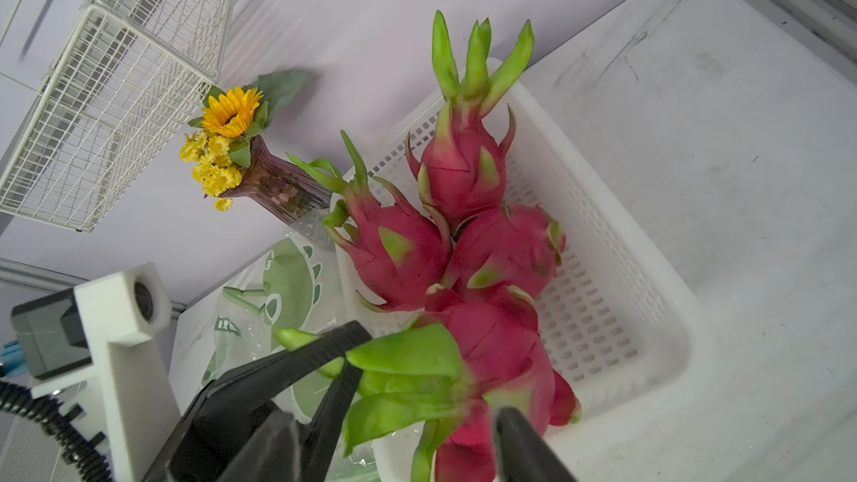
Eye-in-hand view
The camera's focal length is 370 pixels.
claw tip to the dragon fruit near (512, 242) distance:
0.25 m
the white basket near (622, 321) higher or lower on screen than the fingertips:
higher
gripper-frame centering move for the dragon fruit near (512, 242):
right 0.10 m; down 0.07 m
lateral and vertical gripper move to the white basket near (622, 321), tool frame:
right 0.20 m; down 0.13 m
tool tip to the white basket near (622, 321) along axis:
0.19 m
